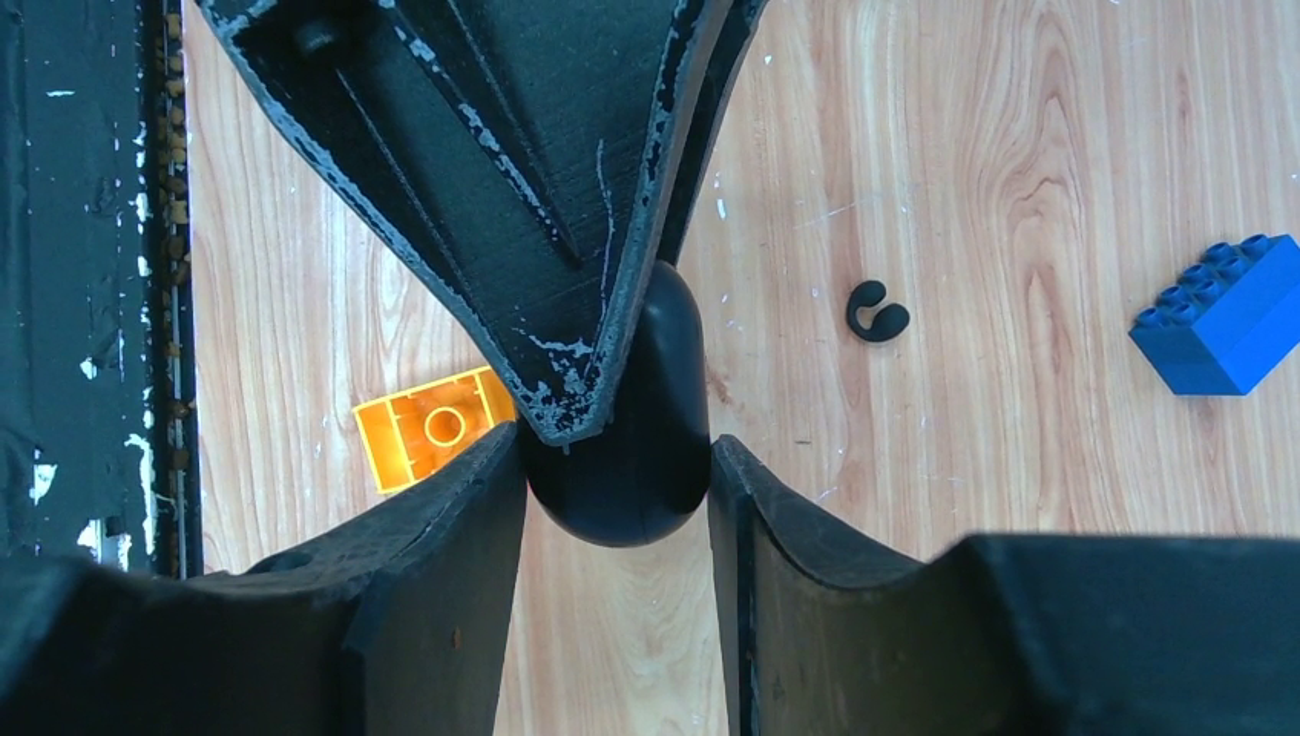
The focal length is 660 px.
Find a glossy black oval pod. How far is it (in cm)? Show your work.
Pixel: (620, 483)
Edges: (559, 524), (702, 354)
Span in the image = √((702 - 559)² + (524 - 354)²) = 222 px
True span ≈ 4.5 cm
Depth = focal length × true span / span in the image = 660 × 4.5 / 222 = 13.4 cm
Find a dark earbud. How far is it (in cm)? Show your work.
Pixel: (891, 321)
Edges: (853, 292), (895, 337)
Span in the image = √((895 - 853)² + (337 - 292)²) = 62 px
True span ≈ 2.6 cm
Depth = focal length × true span / span in the image = 660 × 2.6 / 62 = 27.7 cm
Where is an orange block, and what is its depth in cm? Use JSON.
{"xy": [422, 422], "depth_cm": 22.2}
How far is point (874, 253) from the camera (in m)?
0.288
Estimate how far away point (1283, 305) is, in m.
0.278
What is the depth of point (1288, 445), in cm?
31.3
